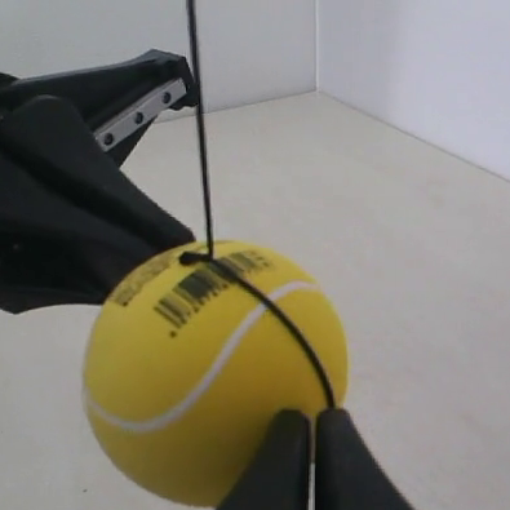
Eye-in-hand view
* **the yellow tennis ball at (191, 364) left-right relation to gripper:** Left
